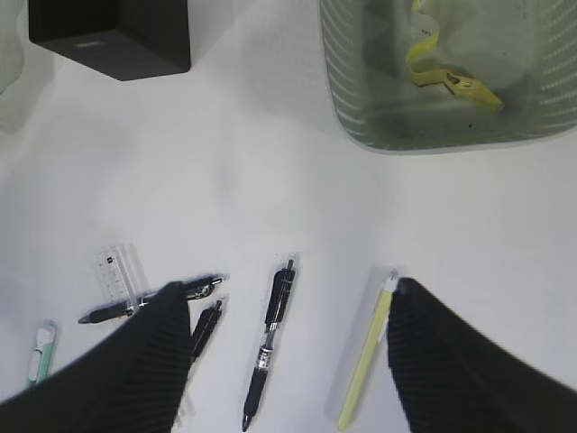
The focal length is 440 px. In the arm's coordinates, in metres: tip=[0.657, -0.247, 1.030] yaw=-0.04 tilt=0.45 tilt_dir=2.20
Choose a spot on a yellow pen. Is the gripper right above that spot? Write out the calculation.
Yellow pen: pixel (375, 334)
Going straight down, the gripper lands at: (367, 209)
Offset right in the picture ≈ 0.009 m
Offset up in the picture ≈ -0.093 m
Picture right, in the arm's axes = (cos(yaw), sin(yaw)) = (cos(-0.04), sin(-0.04)) = (0.999, -0.040)
Picture up, in the arm's axes = (-sin(yaw), cos(yaw)) = (0.040, 0.999)
Move = offset right × picture right + offset up × picture up = 0.009 × (0.999, -0.040) + (-0.093) × (0.040, 0.999) = (0.005, -0.093) m
New position = tip + move = (0.657, -0.247) + (0.005, -0.093) = (0.662, -0.340) m
Distance to move = √(0.005² + (-0.093)²) = 0.093 m
Lined up (within 0.02 m)? 0.093 ≥ 0.02, so no
